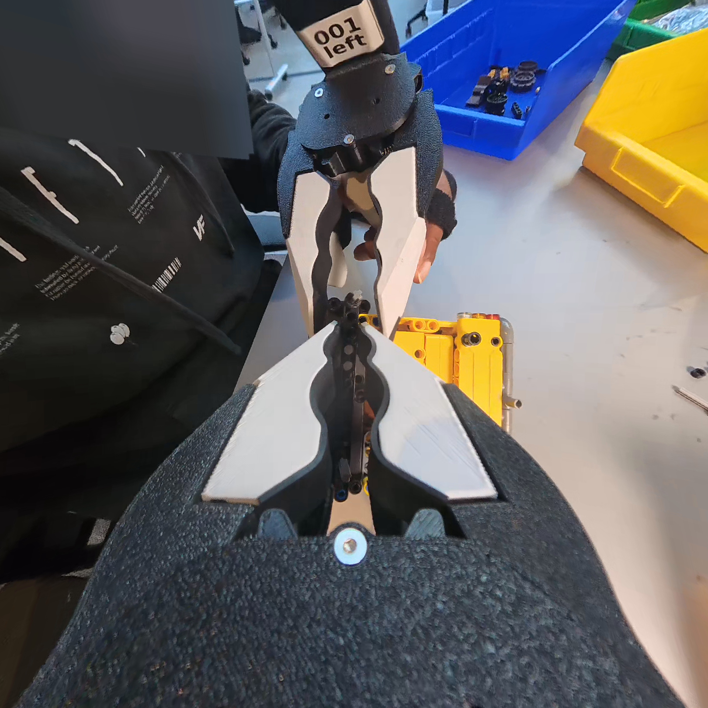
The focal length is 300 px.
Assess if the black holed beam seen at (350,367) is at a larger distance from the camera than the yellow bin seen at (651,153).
No

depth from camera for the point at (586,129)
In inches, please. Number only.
13.6

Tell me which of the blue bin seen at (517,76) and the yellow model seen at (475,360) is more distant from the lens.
blue bin

